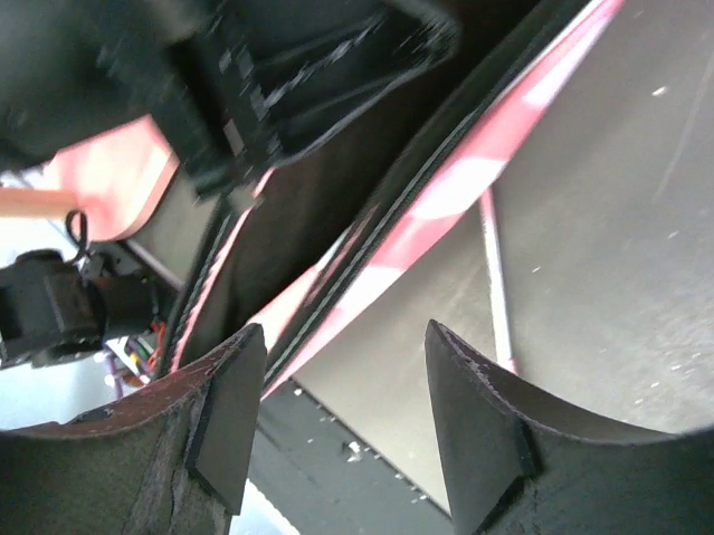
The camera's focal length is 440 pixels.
> Please report the distance between the lens and the spot at <386, 38>.
Options: 223 mm | 85 mm | 138 mm | 360 mm
138 mm
> what is distance between the spot at <40, 273> and the spot at <386, 38>
Options: 329 mm | 1528 mm | 3291 mm | 710 mm
329 mm
> Relative to the camera, is the spot at <607, 277> farther off than the spot at <162, 518>?
Options: No | Yes
Yes
